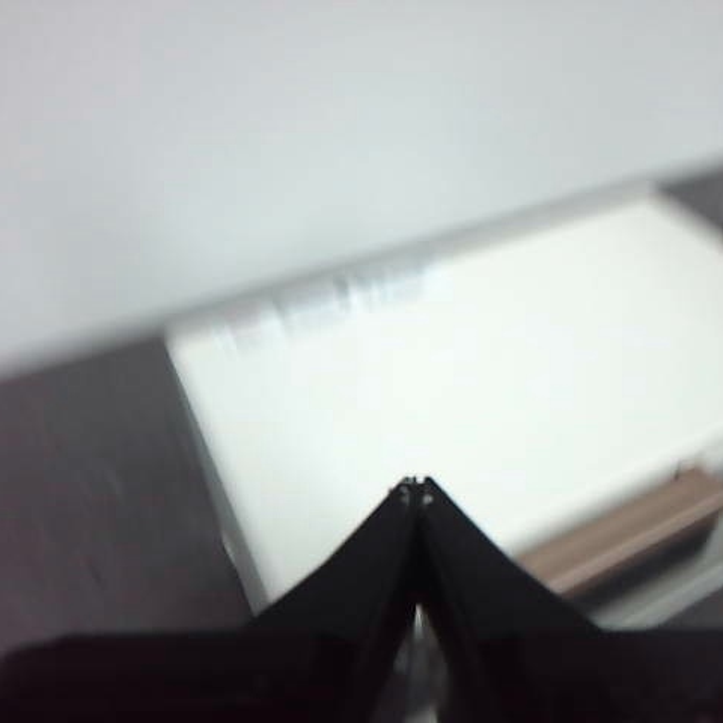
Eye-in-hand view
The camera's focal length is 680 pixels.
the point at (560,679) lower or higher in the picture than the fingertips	lower
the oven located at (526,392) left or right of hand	right
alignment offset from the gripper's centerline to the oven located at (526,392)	right: 5.6 centimetres, down: 6.9 centimetres
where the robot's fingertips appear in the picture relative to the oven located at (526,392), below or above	below
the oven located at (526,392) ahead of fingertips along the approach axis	22.4 centimetres
